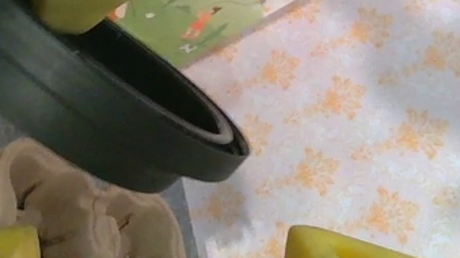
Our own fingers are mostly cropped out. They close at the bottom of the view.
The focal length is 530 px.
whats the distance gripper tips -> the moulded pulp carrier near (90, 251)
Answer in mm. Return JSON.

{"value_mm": 304}

